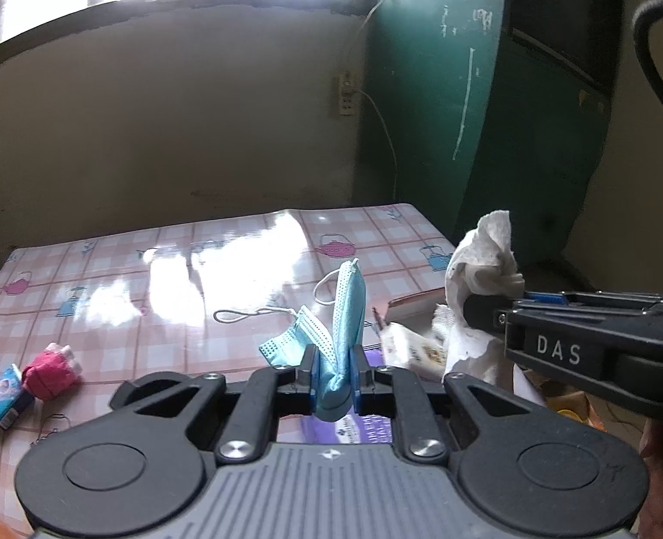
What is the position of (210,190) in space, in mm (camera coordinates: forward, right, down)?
(1093, -438, -286)

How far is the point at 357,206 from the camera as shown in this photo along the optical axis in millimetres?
1340

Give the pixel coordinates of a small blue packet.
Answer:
(6,395)

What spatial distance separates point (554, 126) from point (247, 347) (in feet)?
3.257

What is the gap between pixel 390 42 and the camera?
0.865 metres

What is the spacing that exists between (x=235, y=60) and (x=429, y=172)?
71.1 cm

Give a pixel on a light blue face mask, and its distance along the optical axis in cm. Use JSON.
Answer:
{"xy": [346, 313], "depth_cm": 16.8}

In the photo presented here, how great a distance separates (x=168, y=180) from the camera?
3.277ft

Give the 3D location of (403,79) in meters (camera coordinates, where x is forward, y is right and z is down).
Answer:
(0.869, 0.223, -0.592)

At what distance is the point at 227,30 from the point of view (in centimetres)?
78.4

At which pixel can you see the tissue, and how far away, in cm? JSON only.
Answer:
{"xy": [482, 261], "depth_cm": 15.1}

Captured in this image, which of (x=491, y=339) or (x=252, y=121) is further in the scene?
(x=252, y=121)

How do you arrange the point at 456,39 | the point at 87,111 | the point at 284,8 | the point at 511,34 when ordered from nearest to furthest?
the point at 511,34
the point at 456,39
the point at 87,111
the point at 284,8

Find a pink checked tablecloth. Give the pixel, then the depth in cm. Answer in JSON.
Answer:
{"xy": [162, 287], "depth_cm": 41.9}

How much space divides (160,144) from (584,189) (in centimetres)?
159.6

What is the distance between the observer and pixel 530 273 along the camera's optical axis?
1266 mm

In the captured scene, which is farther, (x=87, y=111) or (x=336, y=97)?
(x=336, y=97)

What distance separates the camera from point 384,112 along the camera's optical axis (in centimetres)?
100.8

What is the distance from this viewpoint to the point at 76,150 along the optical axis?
0.772m

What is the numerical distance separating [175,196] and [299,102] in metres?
0.547

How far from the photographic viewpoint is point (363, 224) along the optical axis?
0.596 meters
